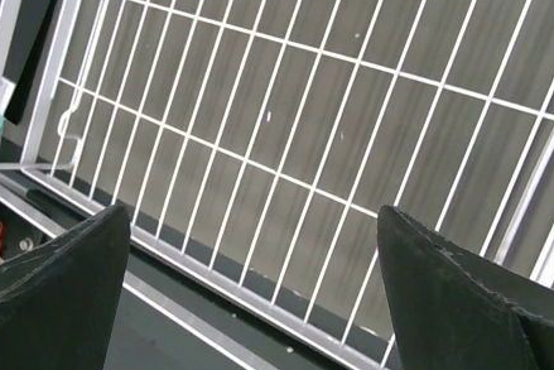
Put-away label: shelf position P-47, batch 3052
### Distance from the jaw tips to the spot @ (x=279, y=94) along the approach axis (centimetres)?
about 19.5 centimeters

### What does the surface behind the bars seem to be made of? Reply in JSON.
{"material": "cardboard"}

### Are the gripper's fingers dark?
Yes, both of the gripper's fingers are dark.

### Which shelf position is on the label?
Shelf position P-47

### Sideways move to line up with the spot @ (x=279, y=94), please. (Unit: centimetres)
right by 1.5 centimeters

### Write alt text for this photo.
A gripper's two dark fingers reach toward a white wire grid with a flat, brownish-grey surface behind it.

